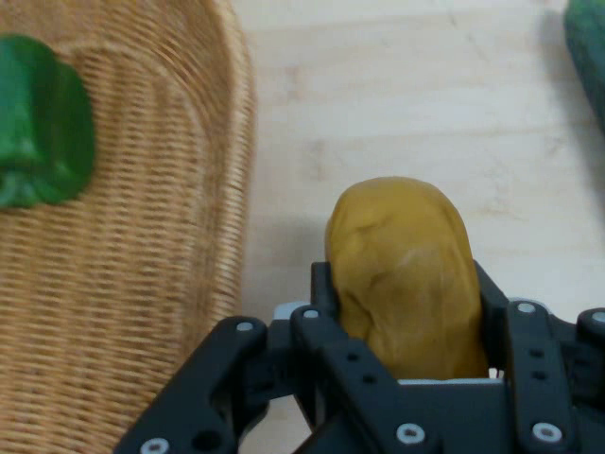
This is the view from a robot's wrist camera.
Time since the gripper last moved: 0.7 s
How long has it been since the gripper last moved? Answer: It has been 0.7 seconds since the gripper last moved.
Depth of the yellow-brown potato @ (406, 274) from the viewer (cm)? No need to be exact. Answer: 17
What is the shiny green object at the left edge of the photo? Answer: A green bell pepper
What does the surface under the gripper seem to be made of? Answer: Light-coloured wood
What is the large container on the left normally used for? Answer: Holding or carrying things
